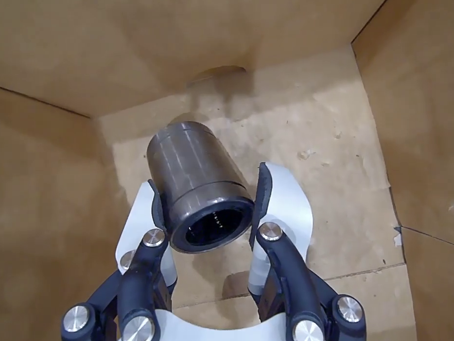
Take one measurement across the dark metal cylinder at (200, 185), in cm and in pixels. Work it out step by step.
Actual span ≈ 7.5 cm
Edge pixels: (183, 121), (218, 247)
Span in pixels = √((218 - 183)² + (247 - 121)²) = 131 px
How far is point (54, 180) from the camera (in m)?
0.149
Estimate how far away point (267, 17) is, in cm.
11.9
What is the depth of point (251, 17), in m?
0.116
